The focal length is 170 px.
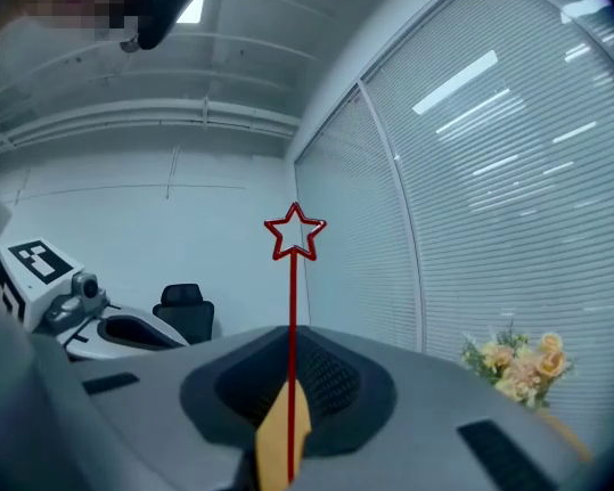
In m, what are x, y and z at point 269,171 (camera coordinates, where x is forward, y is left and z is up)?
(1.978, 0.452, 0.915)

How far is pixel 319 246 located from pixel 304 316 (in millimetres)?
719

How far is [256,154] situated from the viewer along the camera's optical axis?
6.433 ft

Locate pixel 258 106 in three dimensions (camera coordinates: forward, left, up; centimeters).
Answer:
(188.2, 62.6, 189.2)

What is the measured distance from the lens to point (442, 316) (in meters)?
0.630

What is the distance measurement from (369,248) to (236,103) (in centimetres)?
241.3

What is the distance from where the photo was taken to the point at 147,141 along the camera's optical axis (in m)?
1.359

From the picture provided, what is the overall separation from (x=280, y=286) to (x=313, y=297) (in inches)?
14.64

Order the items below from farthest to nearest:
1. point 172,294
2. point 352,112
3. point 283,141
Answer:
point 283,141, point 172,294, point 352,112

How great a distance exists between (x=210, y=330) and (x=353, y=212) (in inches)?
56.60

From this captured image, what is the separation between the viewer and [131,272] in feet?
3.754

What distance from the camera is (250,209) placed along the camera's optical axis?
1776 millimetres

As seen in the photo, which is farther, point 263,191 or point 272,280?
point 263,191

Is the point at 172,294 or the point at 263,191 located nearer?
the point at 172,294

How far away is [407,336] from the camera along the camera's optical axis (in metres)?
0.785

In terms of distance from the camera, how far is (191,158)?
1588 mm

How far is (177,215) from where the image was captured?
56.45 inches

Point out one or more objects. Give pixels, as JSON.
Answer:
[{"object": "glass wall", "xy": [513, 178]}, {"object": "star stick", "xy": [292, 292]}]
